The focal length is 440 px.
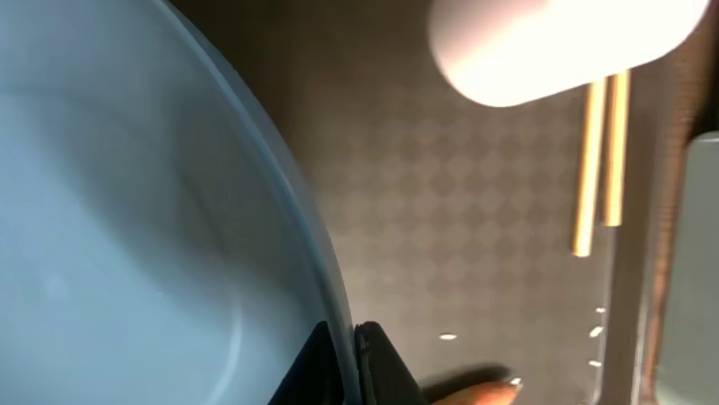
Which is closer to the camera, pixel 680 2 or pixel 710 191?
pixel 680 2

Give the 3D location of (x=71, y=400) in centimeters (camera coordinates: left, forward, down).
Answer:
(9.4, 14.1, 6.5)

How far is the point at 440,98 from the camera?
214mm

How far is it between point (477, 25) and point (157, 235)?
141mm

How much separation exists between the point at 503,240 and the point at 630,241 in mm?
78

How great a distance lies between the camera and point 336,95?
0.20 m

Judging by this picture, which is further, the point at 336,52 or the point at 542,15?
the point at 336,52

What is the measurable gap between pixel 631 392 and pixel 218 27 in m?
0.30

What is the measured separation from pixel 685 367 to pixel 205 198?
282 millimetres

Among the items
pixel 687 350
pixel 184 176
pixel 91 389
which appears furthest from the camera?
pixel 687 350

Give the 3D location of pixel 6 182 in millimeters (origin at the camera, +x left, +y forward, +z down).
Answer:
(106, 126, -6)

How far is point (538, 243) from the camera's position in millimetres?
239

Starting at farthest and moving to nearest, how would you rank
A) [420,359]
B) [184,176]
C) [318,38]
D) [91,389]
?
1. [420,359]
2. [318,38]
3. [91,389]
4. [184,176]

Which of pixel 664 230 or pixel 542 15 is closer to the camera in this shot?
pixel 542 15

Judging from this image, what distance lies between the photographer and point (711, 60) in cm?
24.4

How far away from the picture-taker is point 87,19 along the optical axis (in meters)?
0.11

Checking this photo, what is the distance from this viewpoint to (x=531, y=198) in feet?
0.77

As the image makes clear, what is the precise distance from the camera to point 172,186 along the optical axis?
120mm

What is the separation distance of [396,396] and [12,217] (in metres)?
0.13

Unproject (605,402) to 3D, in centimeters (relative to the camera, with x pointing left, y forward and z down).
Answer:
(-14.4, 26.5, 11.7)

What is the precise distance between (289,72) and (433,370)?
16.9cm

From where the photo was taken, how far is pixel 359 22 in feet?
0.65

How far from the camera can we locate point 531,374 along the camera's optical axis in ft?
0.83
